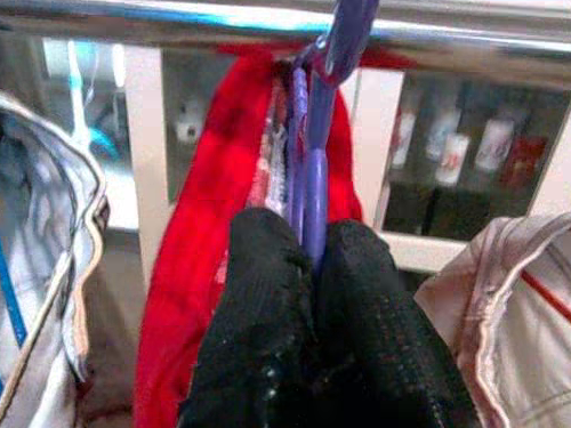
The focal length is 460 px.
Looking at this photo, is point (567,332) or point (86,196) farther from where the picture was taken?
My answer is point (567,332).
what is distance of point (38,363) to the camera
Point (38,363) sits about 160 millimeters away.
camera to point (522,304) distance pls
It's about 284 millimeters away.
